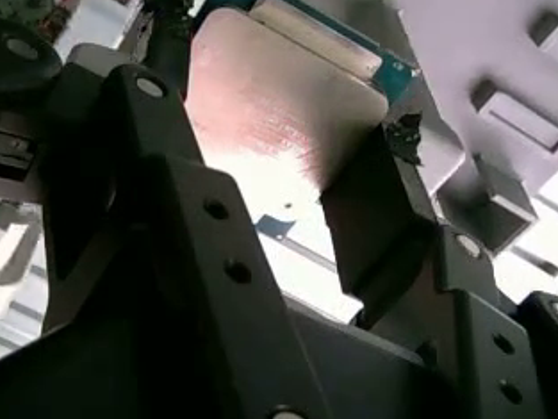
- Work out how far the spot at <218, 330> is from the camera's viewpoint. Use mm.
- Its depth is about 70 mm.
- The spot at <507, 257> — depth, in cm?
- Depth: 48.6 cm.
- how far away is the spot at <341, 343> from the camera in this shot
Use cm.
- Its depth is about 8.8 cm.
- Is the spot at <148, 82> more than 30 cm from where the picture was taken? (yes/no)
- No.
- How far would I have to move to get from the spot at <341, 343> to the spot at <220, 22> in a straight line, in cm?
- About 6.9 cm, straight-line.
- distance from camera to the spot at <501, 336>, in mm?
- Close to 99 mm.
